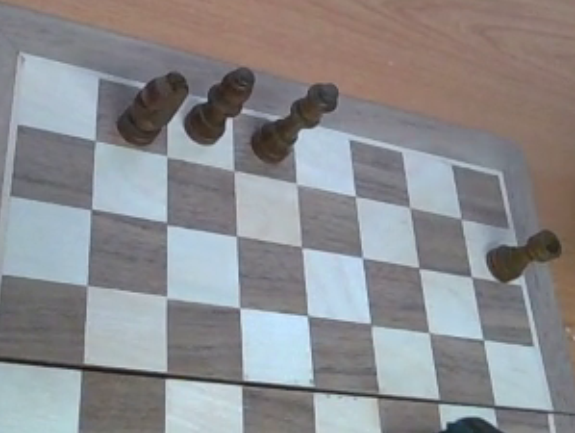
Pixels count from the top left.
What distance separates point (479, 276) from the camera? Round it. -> 0.37 metres
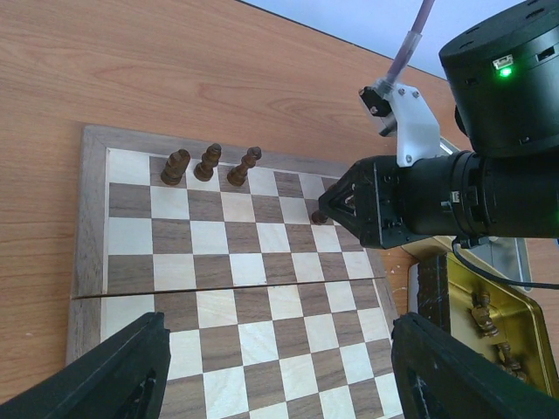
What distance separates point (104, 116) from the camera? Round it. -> 0.32 metres
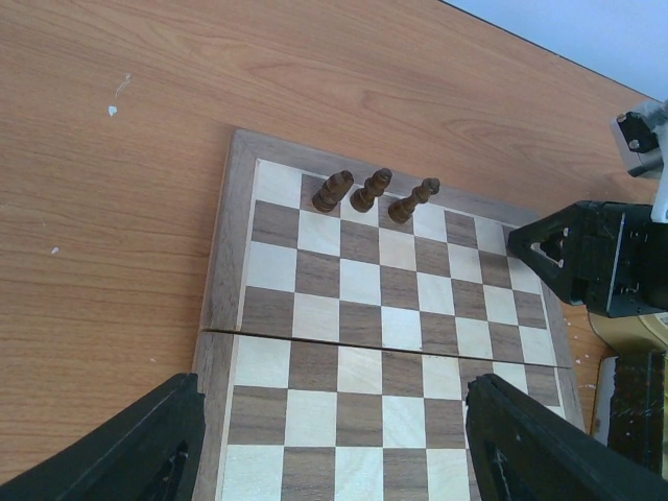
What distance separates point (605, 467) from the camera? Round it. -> 0.06 metres
